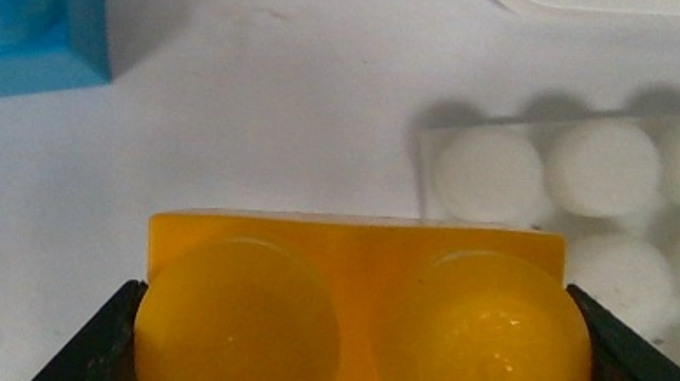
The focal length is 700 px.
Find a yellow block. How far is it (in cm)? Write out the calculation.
Pixel: (443, 334)
Edges: (137, 324), (590, 351)
Size in pixels = √((590 - 137)² + (351 - 324)²) = 454 px
True size ≈ 5.7 cm
Depth = focal length × true size / size in pixels = 700 × 5.7 / 454 = 8.8 cm
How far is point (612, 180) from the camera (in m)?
0.190
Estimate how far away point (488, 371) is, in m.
0.084
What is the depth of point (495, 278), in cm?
8.6
